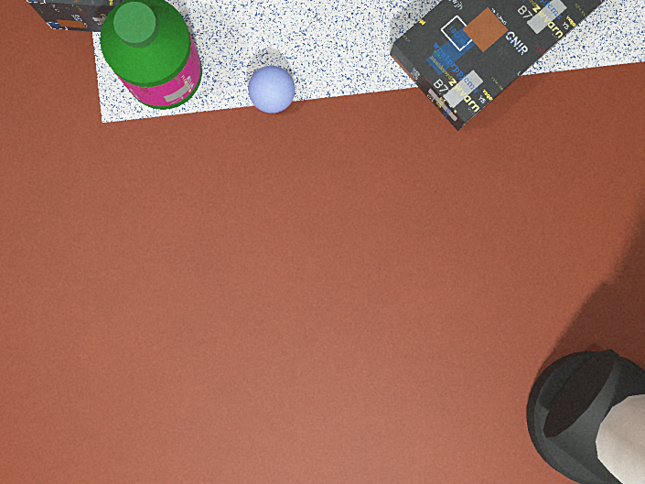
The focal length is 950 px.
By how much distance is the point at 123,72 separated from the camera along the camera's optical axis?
28.31 inches

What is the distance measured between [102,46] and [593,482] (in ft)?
1.720

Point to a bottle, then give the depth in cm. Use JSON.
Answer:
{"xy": [152, 52], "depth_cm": 70.3}

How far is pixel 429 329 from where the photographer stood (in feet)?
2.677

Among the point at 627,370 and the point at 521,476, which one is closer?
the point at 627,370

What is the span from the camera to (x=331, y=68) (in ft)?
2.713

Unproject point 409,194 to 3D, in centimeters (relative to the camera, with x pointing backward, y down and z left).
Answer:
(-82.3, -4.1, -7.6)

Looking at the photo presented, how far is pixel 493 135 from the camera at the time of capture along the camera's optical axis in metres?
0.829

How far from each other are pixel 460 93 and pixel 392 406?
271mm

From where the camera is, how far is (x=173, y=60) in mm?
718

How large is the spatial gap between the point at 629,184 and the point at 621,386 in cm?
21.7

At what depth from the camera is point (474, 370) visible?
2.672 ft

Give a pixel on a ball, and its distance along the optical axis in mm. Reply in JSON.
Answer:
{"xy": [271, 89], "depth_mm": 785}

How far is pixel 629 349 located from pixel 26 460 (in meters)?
0.525

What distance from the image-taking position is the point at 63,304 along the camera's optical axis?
0.810 metres

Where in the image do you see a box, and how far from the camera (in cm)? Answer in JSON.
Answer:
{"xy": [493, 35], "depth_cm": 79.3}

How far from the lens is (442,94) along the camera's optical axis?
2.587 feet

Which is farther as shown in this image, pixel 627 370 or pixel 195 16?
pixel 195 16

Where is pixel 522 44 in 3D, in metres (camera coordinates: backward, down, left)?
(-0.793, -0.165, -0.168)
